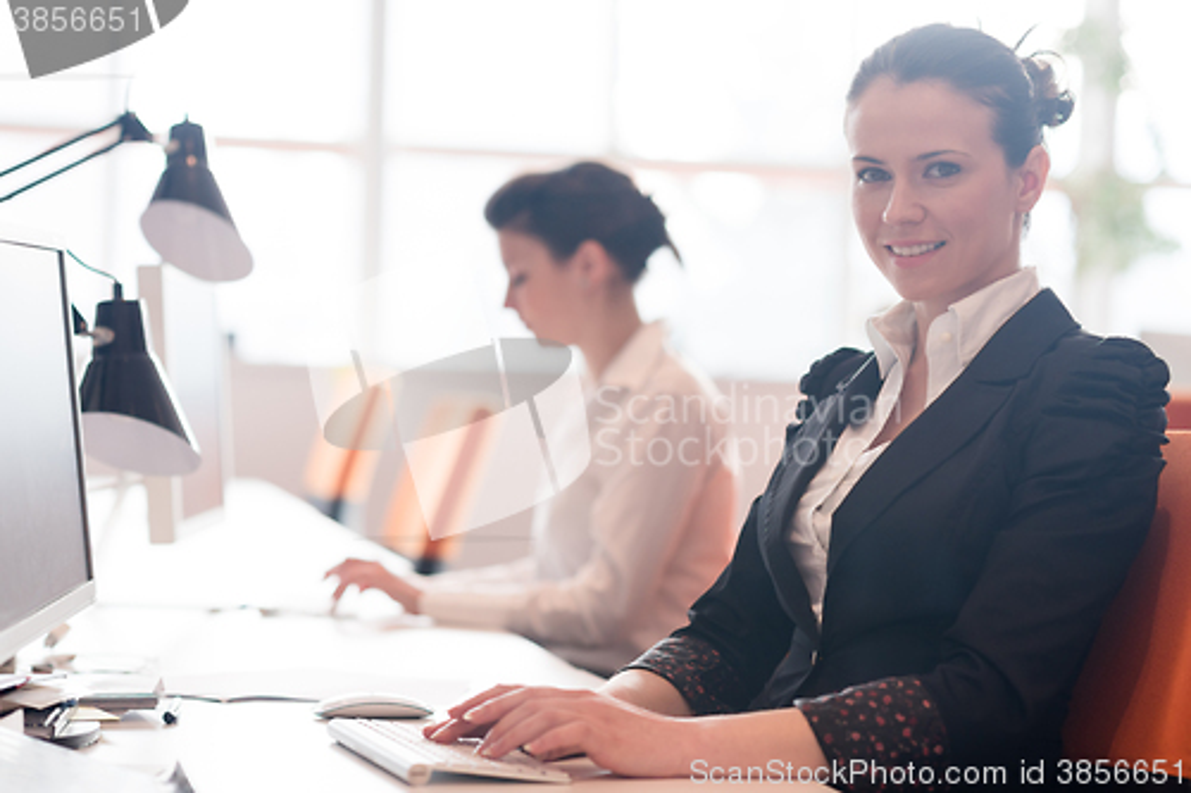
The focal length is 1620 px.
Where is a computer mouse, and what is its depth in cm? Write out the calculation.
Position in the image: (372, 708)
Edge pixels: (315, 706), (432, 708)
Apparent size = √((432 - 315)² + (708 - 706)²) = 117 px
Real size ≈ 10.6 cm
Depth = focal length × real size / apparent size = 1620 × 10.6 / 117 = 146.8 cm
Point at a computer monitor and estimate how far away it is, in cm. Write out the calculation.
Position in the image: (194, 394)
Edge pixels: (179, 270), (194, 532)
Apparent size = √((194 - 179)² + (532 - 270)²) = 262 px
Real size ≈ 34.8 cm
Depth = focal length × real size / apparent size = 1620 × 34.8 / 262 = 215.2 cm
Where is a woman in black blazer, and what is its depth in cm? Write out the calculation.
Position in the image: (906, 491)
Edge pixels: (784, 777), (1070, 98)
Apparent size = √((1070 - 784)² + (777 - 98)²) = 737 px
Real size ≈ 66.7 cm
Depth = focal length × real size / apparent size = 1620 × 66.7 / 737 = 146.6 cm
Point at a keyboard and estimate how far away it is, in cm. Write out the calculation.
Position in the image: (429, 753)
Edge pixels: (327, 727), (570, 779)
Apparent size = √((570 - 327)² + (779 - 727)²) = 249 px
Real size ≈ 19.9 cm
Depth = focal length × real size / apparent size = 1620 × 19.9 / 249 = 129.5 cm
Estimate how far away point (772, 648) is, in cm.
166.0
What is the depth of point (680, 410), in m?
2.199
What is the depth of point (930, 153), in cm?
154.8
